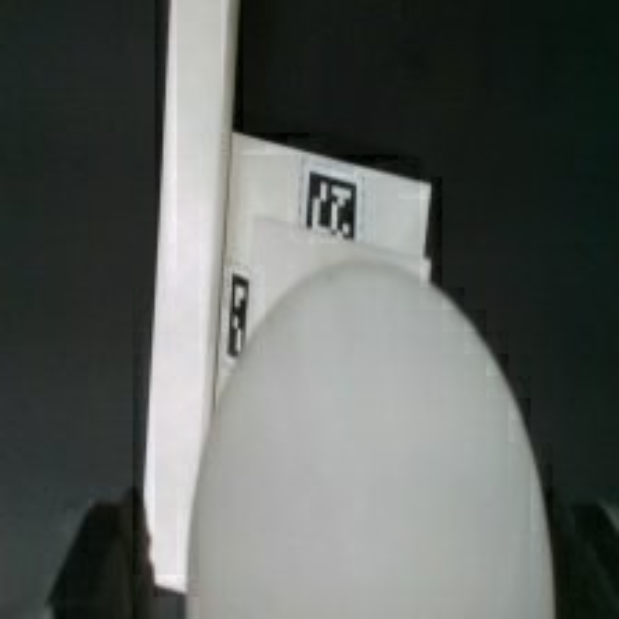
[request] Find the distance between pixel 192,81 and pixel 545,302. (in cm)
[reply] 16.7 cm.
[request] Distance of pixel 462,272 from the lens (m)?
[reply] 0.203 m.
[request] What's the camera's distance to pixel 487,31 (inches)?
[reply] 7.6 in.
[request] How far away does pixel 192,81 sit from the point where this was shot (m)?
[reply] 0.163 m.
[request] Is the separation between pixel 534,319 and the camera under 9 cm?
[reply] No.
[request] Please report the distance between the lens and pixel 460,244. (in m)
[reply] 0.202 m.
